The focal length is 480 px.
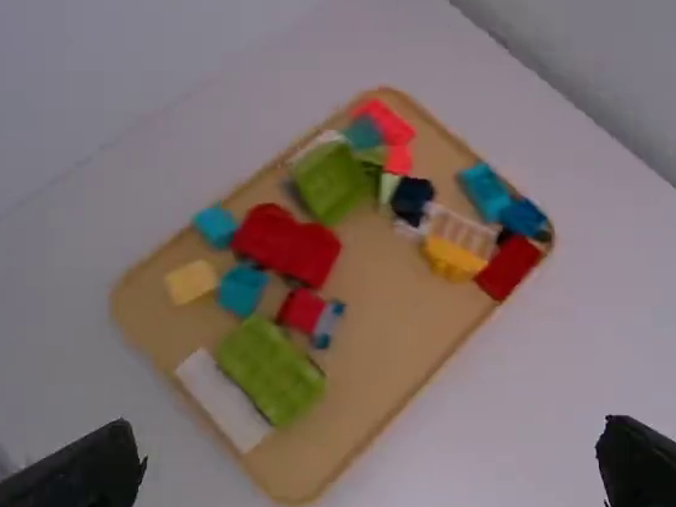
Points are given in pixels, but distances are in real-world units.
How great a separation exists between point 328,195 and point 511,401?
260 millimetres

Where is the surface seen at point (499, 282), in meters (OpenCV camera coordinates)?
(0.156, 0.028, 0.452)

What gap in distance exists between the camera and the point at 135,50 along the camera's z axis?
466 mm

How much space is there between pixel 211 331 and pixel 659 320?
442 mm

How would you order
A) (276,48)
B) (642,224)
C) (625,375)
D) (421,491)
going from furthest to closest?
(276,48), (642,224), (625,375), (421,491)

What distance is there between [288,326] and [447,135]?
27.5cm

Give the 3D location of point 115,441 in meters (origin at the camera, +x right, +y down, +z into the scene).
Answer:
(-0.040, 0.034, 0.088)

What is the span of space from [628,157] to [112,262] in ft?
1.871

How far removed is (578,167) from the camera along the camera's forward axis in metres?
0.527

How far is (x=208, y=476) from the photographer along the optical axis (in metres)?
0.399

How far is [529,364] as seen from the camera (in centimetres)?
44.0

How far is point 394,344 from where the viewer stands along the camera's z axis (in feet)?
1.450

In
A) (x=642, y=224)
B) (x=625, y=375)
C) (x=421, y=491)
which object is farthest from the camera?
(x=642, y=224)

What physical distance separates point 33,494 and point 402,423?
0.383m

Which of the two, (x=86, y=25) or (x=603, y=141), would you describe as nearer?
(x=86, y=25)

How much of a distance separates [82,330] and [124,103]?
0.228 m

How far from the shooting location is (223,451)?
1.331 ft

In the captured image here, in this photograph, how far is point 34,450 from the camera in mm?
405

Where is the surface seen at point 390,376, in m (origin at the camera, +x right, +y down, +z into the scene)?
(0.048, 0.112, 0.431)

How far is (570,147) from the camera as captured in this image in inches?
21.13

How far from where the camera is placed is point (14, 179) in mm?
471

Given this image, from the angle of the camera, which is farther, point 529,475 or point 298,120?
point 298,120
